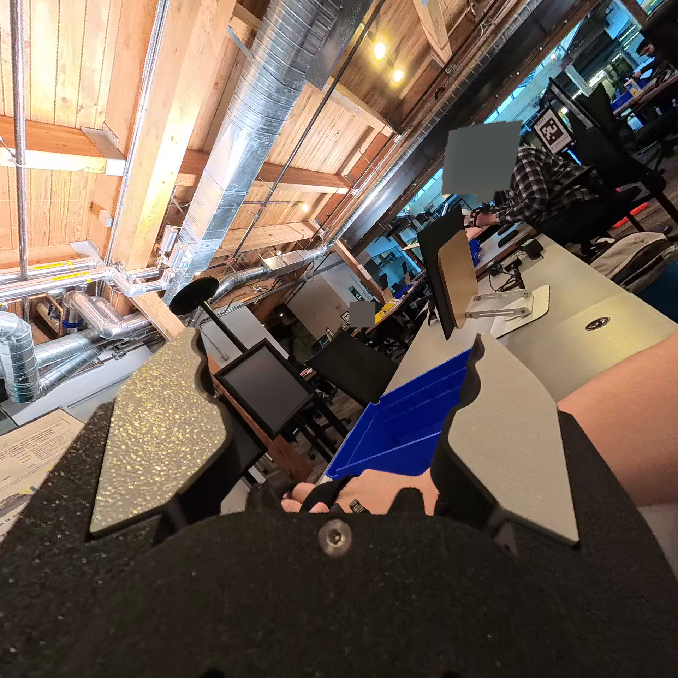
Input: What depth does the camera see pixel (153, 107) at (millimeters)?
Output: 2006 mm
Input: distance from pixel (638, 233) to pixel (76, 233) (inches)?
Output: 171.3 in
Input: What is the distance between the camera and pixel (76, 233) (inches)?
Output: 113.8 in
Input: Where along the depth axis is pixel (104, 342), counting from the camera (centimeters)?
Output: 324.1 cm
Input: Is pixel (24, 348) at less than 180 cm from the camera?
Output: no
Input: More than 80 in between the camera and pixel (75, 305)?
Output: yes
